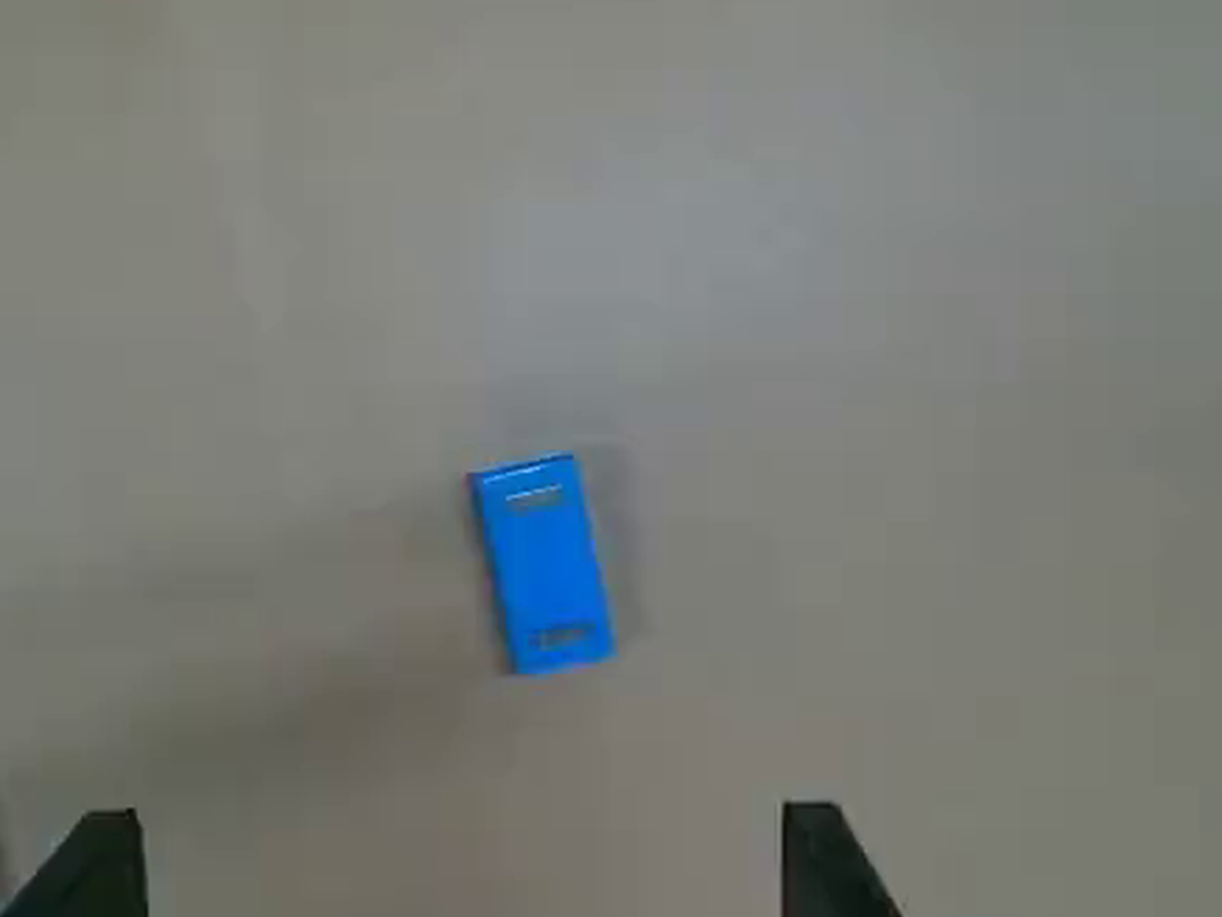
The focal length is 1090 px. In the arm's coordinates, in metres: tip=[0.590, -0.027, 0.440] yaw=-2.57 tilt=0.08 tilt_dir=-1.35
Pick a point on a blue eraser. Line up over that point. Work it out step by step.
Blue eraser: pixel (532, 499)
Where the gripper would land: (497, 510)
Offset right in the image ~ 0.018 m
Offset up in the image ~ 0.006 m
Image right, in the arm's axes = (cos(yaw), sin(yaw)) = (cos(-2.57), sin(-2.57)) = (-0.841, -0.541)
Image up, in the arm's axes = (-sin(yaw), cos(yaw)) = (0.541, -0.841)
Move = offset right * image right + offset up * image up = 0.018 * (-0.841, -0.541) + 0.006 * (0.541, -0.841) = (-0.012, -0.015) m
Target = tip + move = (0.590, -0.027) + (-0.012, -0.015) = (0.578, -0.042) m
Length of the move = sqrt((-0.012)**2 + (-0.015)**2) = 0.019 m
Lined up to begin with (within 0.02 m)? 0.019 < 0.02, so yes
